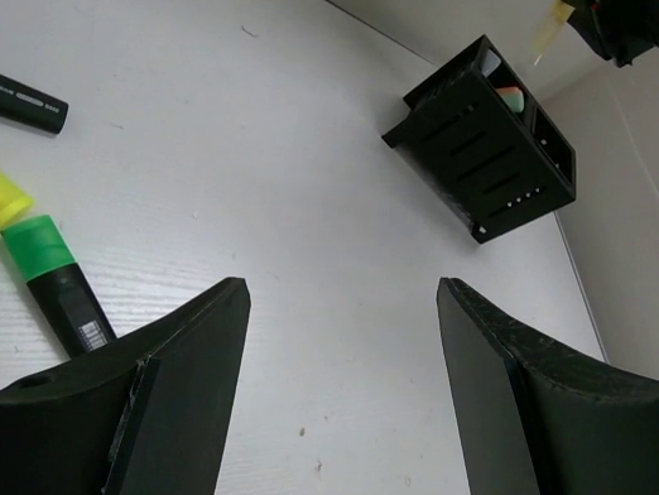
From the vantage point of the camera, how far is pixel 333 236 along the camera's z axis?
44.8cm

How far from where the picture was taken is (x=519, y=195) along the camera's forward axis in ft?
1.773

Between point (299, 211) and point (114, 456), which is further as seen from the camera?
point (299, 211)

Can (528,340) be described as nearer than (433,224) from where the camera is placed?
Yes

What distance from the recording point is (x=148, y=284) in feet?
1.058

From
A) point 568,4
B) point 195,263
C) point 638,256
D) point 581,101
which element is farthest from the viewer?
point 581,101

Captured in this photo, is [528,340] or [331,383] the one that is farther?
[331,383]

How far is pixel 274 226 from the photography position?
408 millimetres

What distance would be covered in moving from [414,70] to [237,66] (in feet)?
1.042

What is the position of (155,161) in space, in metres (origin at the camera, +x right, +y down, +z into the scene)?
(-0.124, -0.062, 0.361)

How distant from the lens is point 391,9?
0.666 metres

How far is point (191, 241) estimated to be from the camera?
1.162ft

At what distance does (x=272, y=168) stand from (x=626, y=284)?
2.102 feet

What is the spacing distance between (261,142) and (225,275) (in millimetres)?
136

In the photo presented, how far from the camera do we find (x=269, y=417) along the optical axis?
341 mm

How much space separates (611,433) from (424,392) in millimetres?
419

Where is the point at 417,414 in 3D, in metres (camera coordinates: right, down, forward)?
(0.077, 0.146, 0.430)

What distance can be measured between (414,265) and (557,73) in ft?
1.806

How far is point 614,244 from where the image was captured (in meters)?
0.788

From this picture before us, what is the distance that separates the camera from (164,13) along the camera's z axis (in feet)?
1.381

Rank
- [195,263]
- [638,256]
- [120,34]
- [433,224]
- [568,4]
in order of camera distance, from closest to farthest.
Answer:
[195,263], [120,34], [568,4], [433,224], [638,256]

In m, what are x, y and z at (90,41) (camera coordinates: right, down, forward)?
(-0.174, -0.151, 0.364)

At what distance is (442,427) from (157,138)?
341mm
